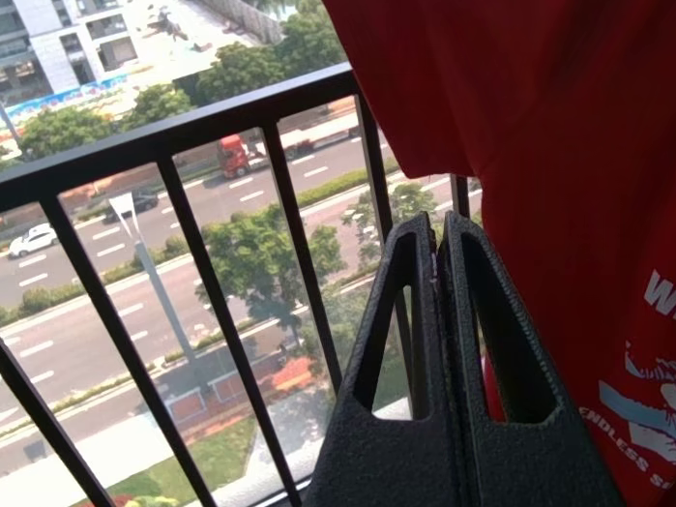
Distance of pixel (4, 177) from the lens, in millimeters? 702 mm.
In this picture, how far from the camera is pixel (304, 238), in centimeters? 86.8 cm.
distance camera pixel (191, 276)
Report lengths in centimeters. 83.5 cm.
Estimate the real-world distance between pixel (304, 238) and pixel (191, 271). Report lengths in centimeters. 15.4 cm.
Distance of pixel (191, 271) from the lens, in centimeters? 83.3 cm.
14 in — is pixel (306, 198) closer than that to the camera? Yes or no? No.
